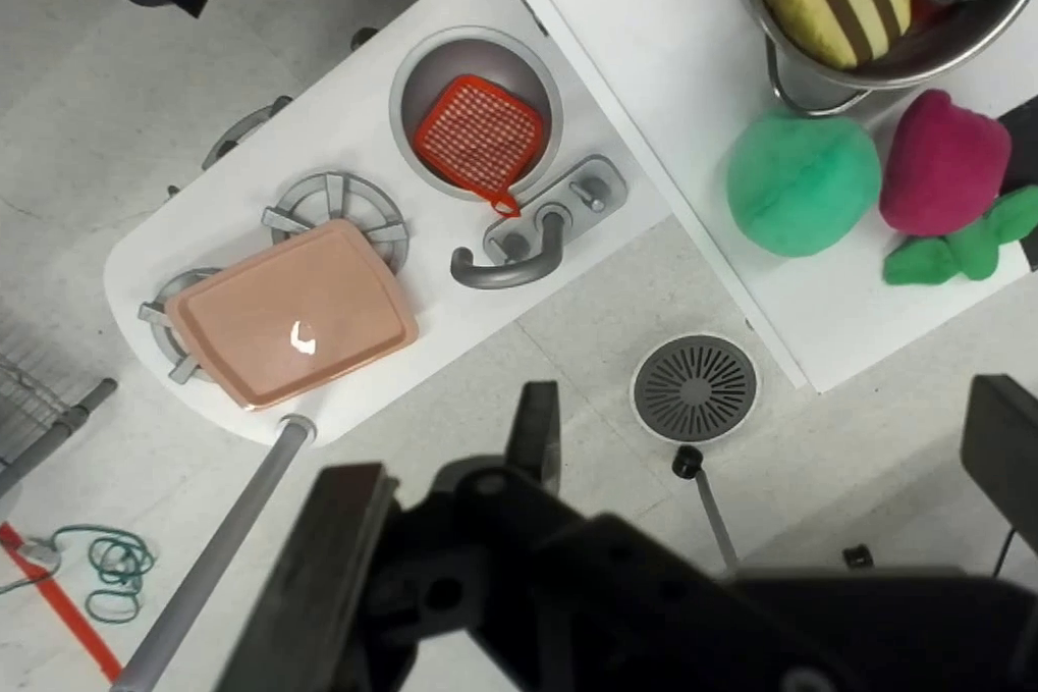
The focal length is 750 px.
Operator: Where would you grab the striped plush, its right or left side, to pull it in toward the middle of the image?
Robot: left
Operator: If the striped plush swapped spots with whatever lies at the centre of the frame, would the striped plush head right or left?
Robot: left
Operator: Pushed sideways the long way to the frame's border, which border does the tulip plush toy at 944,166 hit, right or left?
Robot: left
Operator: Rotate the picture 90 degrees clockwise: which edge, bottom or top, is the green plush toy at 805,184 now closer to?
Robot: bottom
